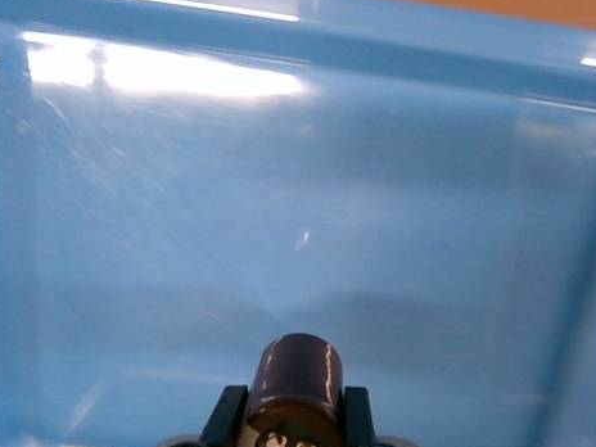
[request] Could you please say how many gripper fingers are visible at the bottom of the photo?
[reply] There are two gripper fingers visible.
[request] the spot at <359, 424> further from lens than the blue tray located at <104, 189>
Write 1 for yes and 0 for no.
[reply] 0
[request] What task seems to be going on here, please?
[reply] The gripper seems to be picking up an object from a container or placing it into one.
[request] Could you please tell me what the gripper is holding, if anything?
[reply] A dark, shiny cylindrical object
